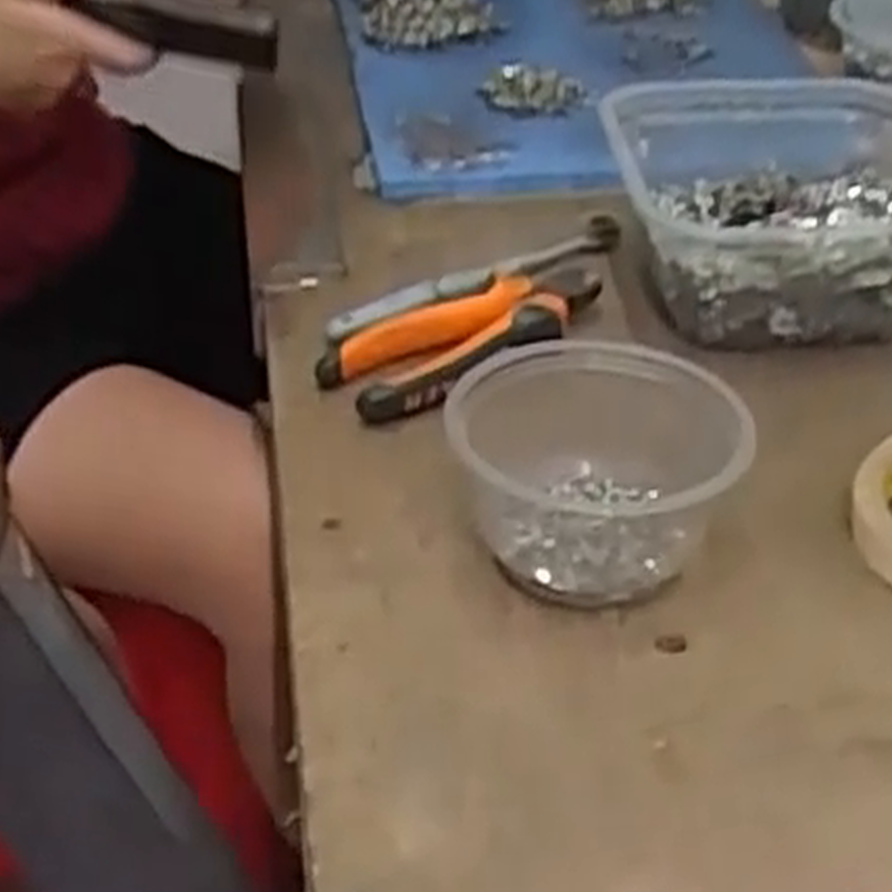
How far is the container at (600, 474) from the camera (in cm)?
58.6
